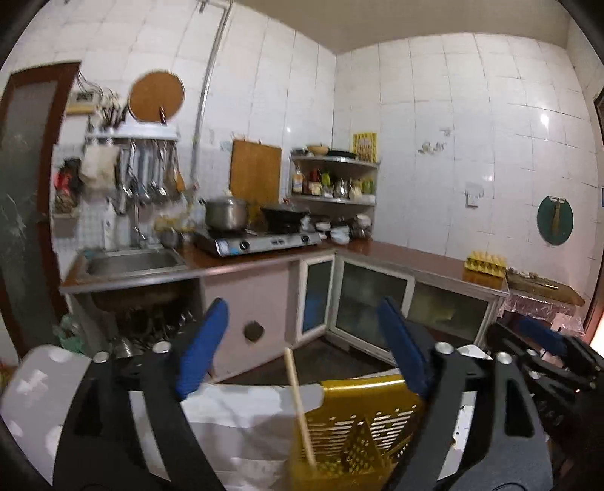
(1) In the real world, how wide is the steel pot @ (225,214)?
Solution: 8.9 inches
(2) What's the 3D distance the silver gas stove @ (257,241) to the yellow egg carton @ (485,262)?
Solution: 53.2 inches
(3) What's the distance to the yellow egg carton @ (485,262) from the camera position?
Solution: 43.0 inches
